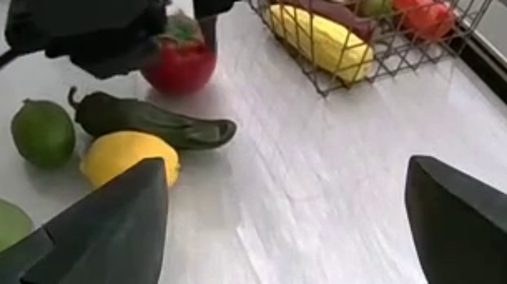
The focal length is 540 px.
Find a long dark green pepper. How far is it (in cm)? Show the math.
Pixel: (157, 122)
Edges: (74, 112), (232, 133)
Apparent size = √((232 - 74)² + (133 - 112)²) = 159 px
Physical size ≈ 12.7 cm
Depth = focal length · physical size / apparent size = 540 · 12.7 / 159 = 43.1 cm
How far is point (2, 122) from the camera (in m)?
0.461
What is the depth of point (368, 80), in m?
0.515
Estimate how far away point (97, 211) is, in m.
0.080
